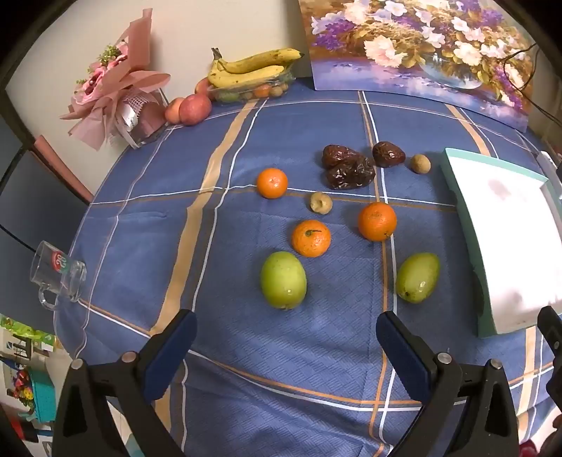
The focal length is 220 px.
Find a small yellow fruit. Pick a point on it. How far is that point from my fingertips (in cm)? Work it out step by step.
Where the fingertips would meet: at (283, 303), depth ≈ 13.1 cm
Small yellow fruit: at (320, 204), depth ≈ 21.6 cm
Ahead = object depth − fingertip depth = 21.6 − 13.1 = 8.5 cm
Right of the fingertips ≈ 3.8 cm
Down from the fingertips ≈ -7.9 cm
Total distance = √(ahead² + right² + down²) = √(8.5² + 3.8² + (-7.9)²) = 12.2 cm
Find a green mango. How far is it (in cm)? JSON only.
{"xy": [418, 273], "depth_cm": 14.8}
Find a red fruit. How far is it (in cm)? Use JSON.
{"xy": [196, 107], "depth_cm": 35.6}
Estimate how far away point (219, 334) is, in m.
0.190
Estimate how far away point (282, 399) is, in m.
0.150
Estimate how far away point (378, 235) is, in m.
0.183
